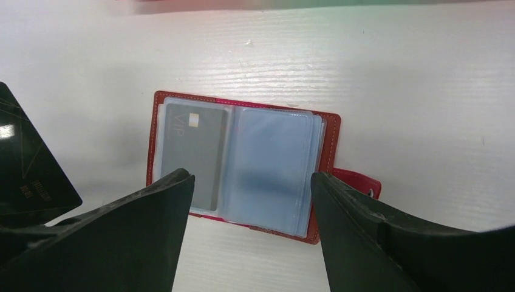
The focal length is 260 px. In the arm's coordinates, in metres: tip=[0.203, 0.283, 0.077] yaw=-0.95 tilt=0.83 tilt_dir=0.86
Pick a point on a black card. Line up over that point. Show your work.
Black card: pixel (38, 194)
Spot straight below the gripper: (270, 162)
Gap right in the image ≈ -0.128 m
Gap up in the image ≈ -0.014 m
Image right, in the arm's axes = (cos(yaw), sin(yaw)) = (cos(-0.95), sin(-0.95)) = (0.582, -0.813)
Image up, in the arm's axes = (-sin(yaw), cos(yaw)) = (0.813, 0.582)
Move = gap right × image right + gap up × image up = -0.128 × (0.582, -0.813) + (-0.014) × (0.813, 0.582) = (-0.086, 0.096) m
New position = tip + move = (0.203, 0.283) + (-0.086, 0.096) = (0.117, 0.379) m
Length of the move = √((-0.086)² + 0.096²) = 0.129 m
Lined up before moving (within 0.02 m)? 0.129 ≥ 0.02, so no
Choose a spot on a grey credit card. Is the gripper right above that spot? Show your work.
Grey credit card: pixel (195, 124)
Spot straight below the gripper: (270, 162)
Gap right in the image ≈ -0.065 m
Gap up in the image ≈ 0.029 m
Image right, in the arm's axes = (cos(yaw), sin(yaw)) = (cos(-0.95), sin(-0.95)) = (0.582, -0.813)
Image up, in the arm's axes = (-sin(yaw), cos(yaw)) = (0.813, 0.582)
Move = gap right × image right + gap up × image up = -0.065 × (0.582, -0.813) + 0.029 × (0.813, 0.582) = (-0.014, 0.070) m
New position = tip + move = (0.203, 0.283) + (-0.014, 0.070) = (0.189, 0.353) m
Length of the move = √((-0.014)² + 0.070²) = 0.071 m
Lined up (within 0.02 m)? 0.071 ≥ 0.02, so no
